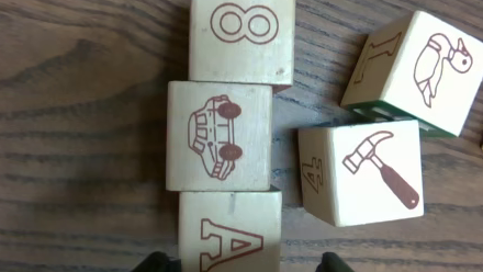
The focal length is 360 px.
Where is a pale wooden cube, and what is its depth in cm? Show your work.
Position in the image: (359, 158)
Edge pixels: (301, 179), (420, 169)
Size in the image = sqrt((420 - 301)^2 + (179 - 169)^2) = 119 px
True size ≈ 3.9 cm
Distance from the camera = focal length * true size / size in the image = 360 * 3.9 / 119 = 11.8 cm
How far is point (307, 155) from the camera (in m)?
0.124
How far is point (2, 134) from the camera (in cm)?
12.2
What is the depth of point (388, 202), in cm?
11.0
